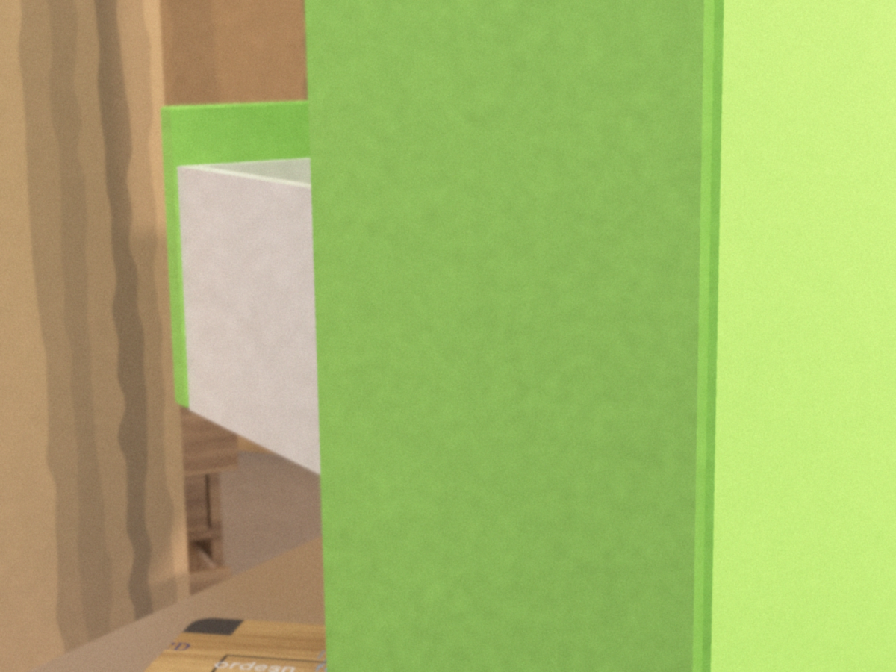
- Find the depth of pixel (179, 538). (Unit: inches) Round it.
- Pixel (179, 538) sits about 46 inches away.
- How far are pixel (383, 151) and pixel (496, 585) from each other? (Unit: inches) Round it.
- 6 inches
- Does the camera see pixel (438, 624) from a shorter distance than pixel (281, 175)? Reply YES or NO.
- YES
